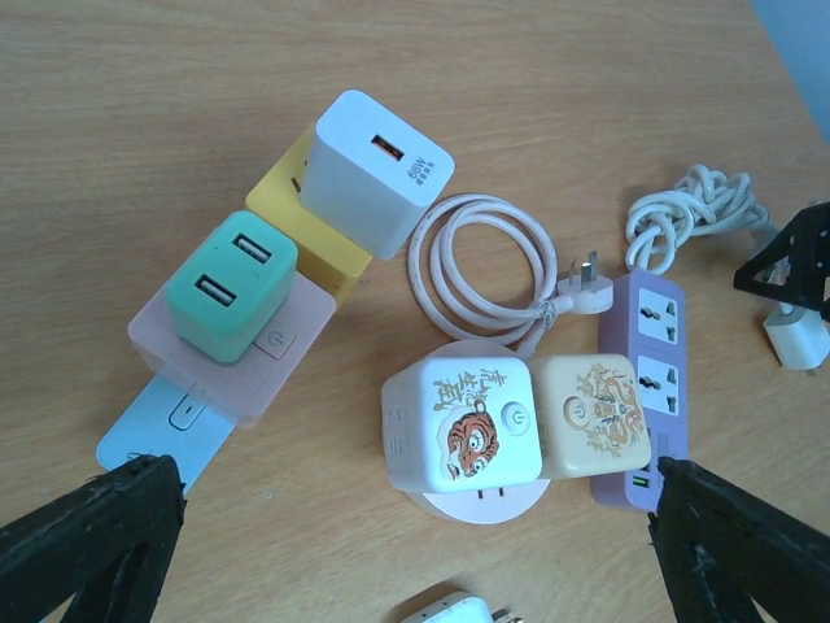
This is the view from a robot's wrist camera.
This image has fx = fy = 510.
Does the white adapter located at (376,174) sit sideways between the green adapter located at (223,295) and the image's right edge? yes
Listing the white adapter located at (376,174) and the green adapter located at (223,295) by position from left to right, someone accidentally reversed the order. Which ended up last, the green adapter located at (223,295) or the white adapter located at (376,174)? the green adapter
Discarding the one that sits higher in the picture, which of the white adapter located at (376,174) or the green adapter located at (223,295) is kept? the green adapter
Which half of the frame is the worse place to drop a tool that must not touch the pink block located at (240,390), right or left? left
